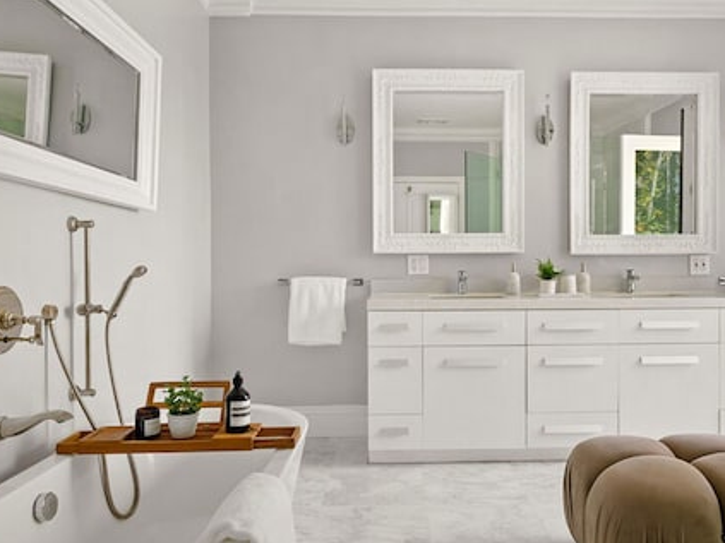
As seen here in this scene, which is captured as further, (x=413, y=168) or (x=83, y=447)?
(x=413, y=168)

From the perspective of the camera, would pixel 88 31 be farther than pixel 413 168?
No

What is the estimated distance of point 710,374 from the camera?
3383 mm

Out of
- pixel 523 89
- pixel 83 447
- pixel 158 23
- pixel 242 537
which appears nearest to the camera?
pixel 242 537

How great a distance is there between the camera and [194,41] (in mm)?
3694

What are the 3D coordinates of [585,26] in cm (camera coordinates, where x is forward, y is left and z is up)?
(388, -129, 142)

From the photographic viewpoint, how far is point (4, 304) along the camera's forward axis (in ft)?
6.17

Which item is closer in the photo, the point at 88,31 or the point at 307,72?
the point at 88,31

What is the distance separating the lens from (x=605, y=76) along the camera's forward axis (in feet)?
12.5

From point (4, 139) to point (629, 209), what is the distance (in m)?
3.18

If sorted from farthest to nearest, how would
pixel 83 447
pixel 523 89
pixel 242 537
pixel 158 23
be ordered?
pixel 523 89, pixel 158 23, pixel 83 447, pixel 242 537

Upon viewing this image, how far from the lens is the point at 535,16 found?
3.88m

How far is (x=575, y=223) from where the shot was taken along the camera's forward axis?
3.85 meters

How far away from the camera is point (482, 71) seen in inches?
151

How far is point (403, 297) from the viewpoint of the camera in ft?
12.4

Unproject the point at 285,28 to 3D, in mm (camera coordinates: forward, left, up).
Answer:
(3950, 434, 1388)

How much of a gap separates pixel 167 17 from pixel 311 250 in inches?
55.7

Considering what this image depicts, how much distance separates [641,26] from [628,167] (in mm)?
831

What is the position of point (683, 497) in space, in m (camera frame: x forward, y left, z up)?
(1.77, -0.85, -0.60)

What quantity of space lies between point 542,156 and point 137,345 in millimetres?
2396

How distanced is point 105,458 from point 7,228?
70 cm

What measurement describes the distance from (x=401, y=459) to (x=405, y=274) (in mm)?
1049

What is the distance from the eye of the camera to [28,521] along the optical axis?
1.71 meters
